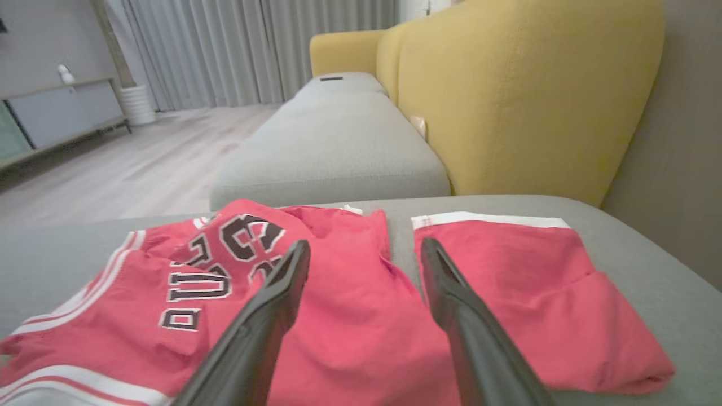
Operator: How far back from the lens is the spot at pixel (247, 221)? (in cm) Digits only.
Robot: 27.5
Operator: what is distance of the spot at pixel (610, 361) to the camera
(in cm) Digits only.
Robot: 15.9
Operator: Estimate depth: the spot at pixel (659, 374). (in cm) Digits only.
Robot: 17.0
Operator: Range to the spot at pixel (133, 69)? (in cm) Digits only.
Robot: 301.1
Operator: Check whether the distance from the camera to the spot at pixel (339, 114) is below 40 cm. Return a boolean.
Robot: False
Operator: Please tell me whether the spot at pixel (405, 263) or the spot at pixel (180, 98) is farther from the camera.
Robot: spot at pixel (180, 98)
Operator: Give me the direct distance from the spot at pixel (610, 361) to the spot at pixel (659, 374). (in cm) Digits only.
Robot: 5.1
